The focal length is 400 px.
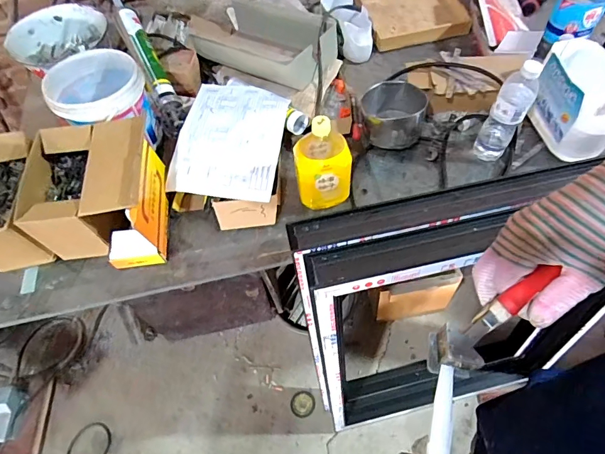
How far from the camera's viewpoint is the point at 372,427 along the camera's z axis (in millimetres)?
1272

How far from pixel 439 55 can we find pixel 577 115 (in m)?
0.319

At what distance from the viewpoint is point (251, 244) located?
2.564 feet

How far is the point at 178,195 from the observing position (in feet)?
2.645

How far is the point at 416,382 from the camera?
1.321 metres

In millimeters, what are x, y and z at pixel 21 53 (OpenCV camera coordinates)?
(-698, -432, 1043)

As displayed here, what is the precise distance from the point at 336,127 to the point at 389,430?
38.47 inches

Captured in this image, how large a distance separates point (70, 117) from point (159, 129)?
0.172 m

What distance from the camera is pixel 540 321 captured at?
1.005 feet

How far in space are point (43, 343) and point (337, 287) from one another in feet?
4.723

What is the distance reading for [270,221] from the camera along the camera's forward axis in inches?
30.97

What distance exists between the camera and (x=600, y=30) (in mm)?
1016

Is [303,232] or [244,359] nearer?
[303,232]

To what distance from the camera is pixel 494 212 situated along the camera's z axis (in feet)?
2.098

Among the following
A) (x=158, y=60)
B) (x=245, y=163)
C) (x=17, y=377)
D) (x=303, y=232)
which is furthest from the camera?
(x=17, y=377)

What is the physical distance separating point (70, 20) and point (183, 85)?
404 millimetres

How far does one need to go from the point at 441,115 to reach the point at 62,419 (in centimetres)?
151.6

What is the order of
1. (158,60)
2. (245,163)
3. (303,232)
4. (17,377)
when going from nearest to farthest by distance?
(303,232), (245,163), (158,60), (17,377)

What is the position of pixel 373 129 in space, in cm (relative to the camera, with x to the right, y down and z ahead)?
(15.4, -20.8, 84.2)

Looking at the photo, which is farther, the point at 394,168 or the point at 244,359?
the point at 244,359

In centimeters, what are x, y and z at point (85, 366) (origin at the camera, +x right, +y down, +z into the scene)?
(-75.6, 48.7, 144.3)

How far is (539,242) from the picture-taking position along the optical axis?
30.1cm

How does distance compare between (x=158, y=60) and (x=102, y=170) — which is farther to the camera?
(x=158, y=60)
